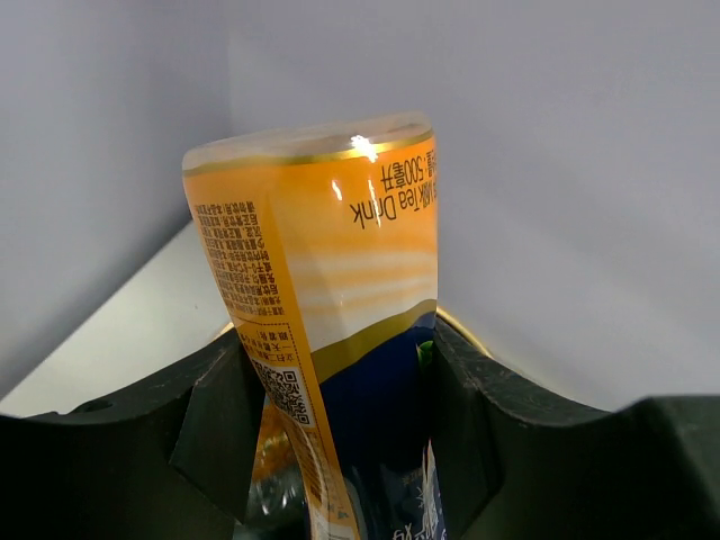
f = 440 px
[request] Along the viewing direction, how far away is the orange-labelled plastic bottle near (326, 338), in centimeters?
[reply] around 9.7 centimeters
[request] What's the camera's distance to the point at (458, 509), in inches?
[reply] around 3.7 inches
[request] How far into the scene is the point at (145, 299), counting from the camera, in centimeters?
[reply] around 52.8 centimeters
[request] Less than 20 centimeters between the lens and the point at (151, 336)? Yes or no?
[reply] no
